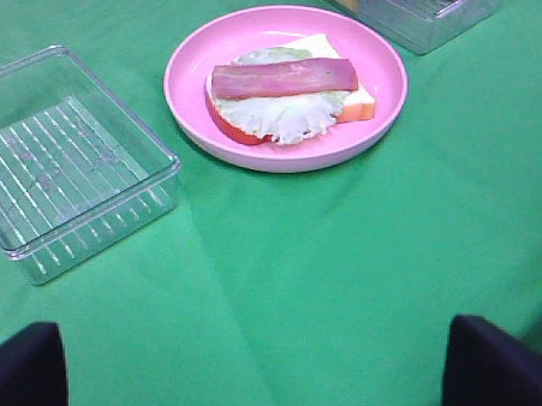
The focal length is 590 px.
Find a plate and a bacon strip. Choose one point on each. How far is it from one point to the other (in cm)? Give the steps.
Plate: pixel (237, 33), depth: about 57.9 cm
Bacon strip: pixel (309, 75), depth: about 51.5 cm
Offset across the image: about 8.4 cm
Depth offset = 57.9 - 51.5 = 6.4 cm
Total distance = sqrt(offset across the image^2 + depth offset^2) = sqrt(8.4^2 + 6.4^2) = 10.6 cm
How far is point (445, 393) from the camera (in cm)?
12.1
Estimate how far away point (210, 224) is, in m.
0.453
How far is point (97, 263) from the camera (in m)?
0.432
